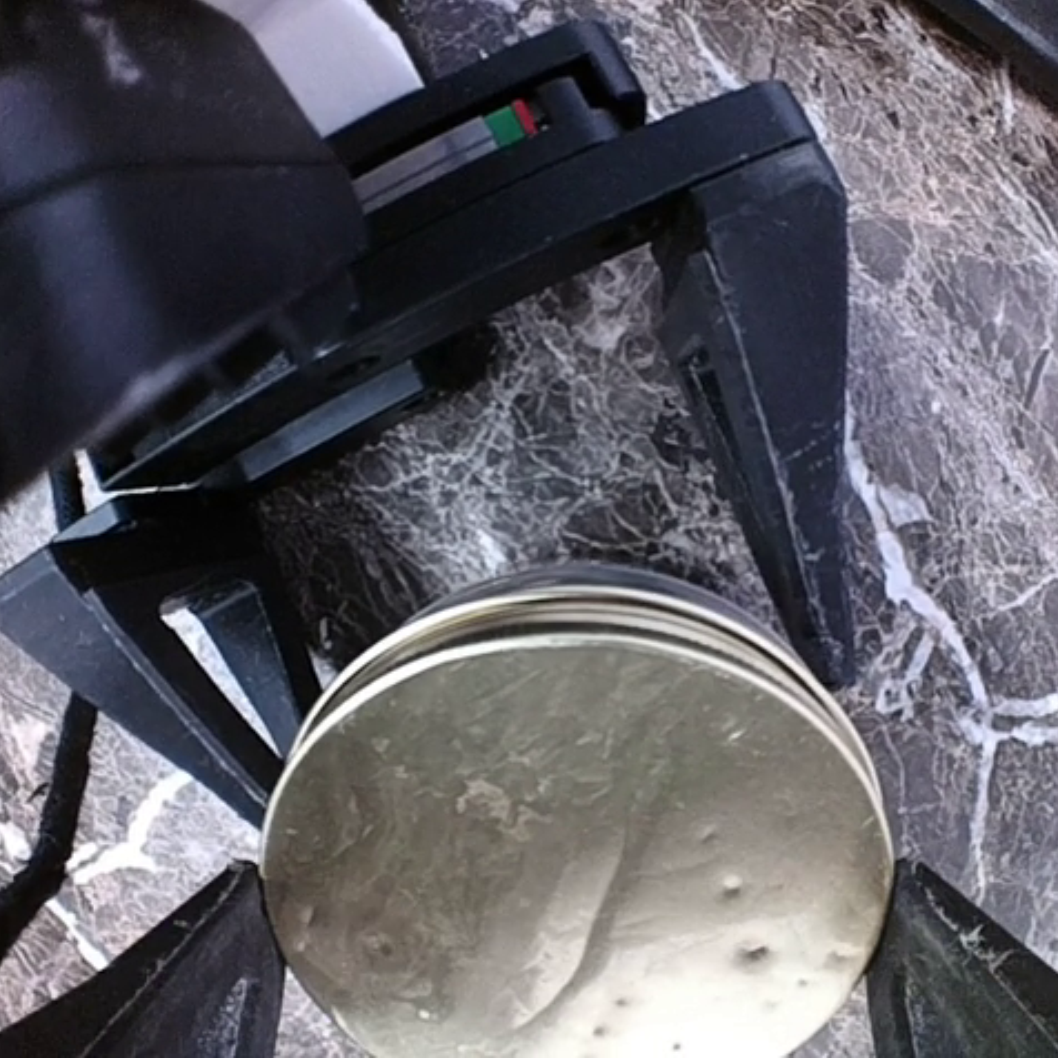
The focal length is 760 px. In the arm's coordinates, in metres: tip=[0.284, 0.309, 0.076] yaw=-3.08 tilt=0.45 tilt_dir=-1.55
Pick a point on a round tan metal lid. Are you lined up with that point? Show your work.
Round tan metal lid: pixel (579, 845)
Going straight down, the gripper lands at: (572, 912)
Gap right in the picture ≈ 0.001 m
Gap up in the picture ≈ 0.014 m
Picture right, in the arm's axes = (cos(yaw), sin(yaw)) = (cos(-3.08), sin(-3.08)) = (-0.998, -0.062)
Picture up, in the arm's axes = (-sin(yaw), cos(yaw)) = (0.062, -0.998)
Move = gap right · picture right + gap up · picture up = 0.001 · (-0.998, -0.062) + 0.014 · (0.062, -0.998) = (0.000, -0.014) m
Goal = tip + move = (0.284, 0.309) + (0.000, -0.014) = (0.284, 0.295) m
Distance to move = √(0.000² + (-0.014)²) = 0.014 m
Lined up (within 0.02 m)? 0.014 < 0.02, so yes
